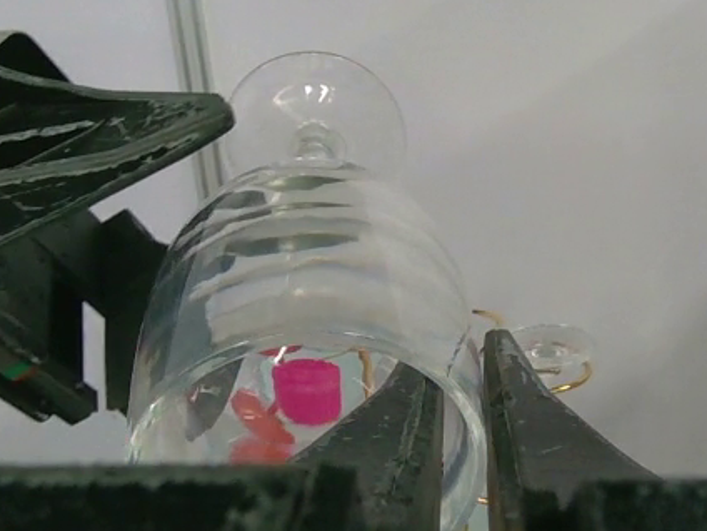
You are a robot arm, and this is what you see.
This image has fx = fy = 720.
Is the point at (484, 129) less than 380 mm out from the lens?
no

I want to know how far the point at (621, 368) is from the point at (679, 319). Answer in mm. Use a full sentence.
The point at (679, 319) lies at a distance from the point at (621, 368) of about 94 mm.

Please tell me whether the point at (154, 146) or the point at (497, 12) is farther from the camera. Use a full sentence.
For the point at (154, 146) versus the point at (497, 12), the deeper object is the point at (497, 12).

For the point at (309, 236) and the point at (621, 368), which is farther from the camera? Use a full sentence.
Between the point at (621, 368) and the point at (309, 236), the one that lies farther from the camera is the point at (621, 368).

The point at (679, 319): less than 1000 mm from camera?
yes

